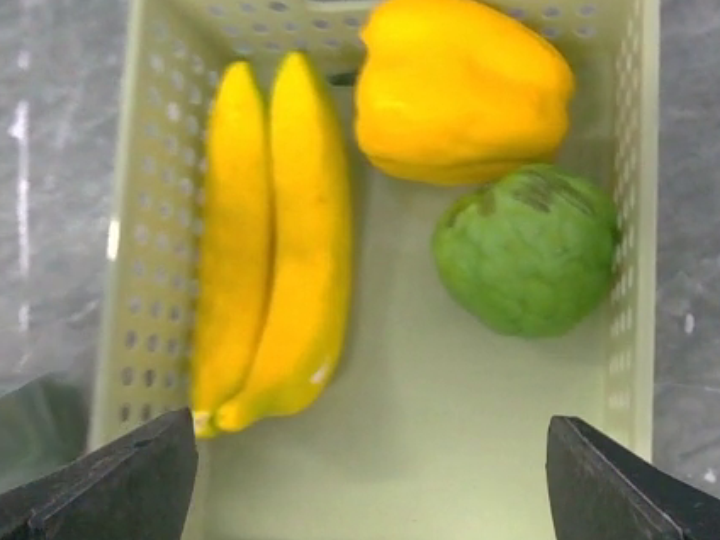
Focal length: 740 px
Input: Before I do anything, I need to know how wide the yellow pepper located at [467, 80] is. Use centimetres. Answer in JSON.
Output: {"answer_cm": 8.6}
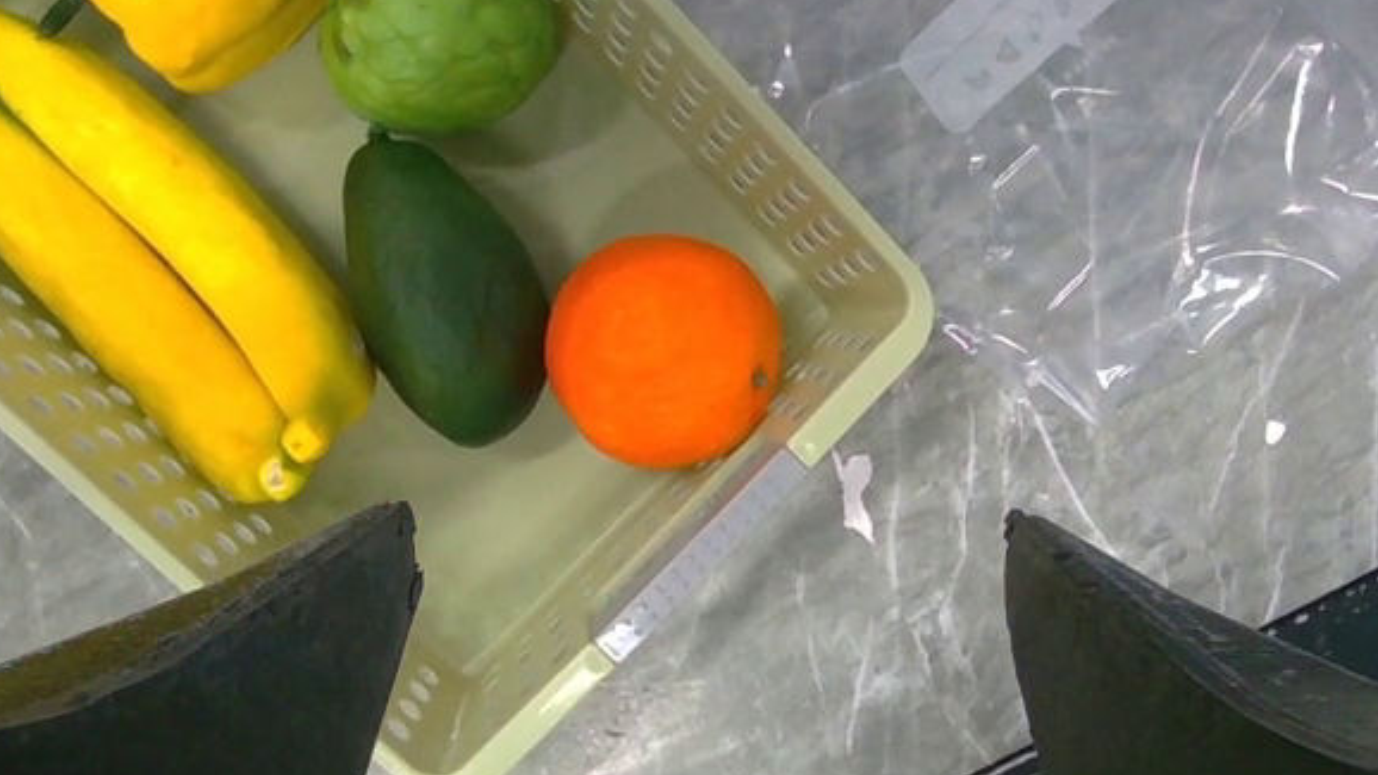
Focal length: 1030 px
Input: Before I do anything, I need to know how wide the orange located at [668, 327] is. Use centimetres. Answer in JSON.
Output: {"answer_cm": 7.2}
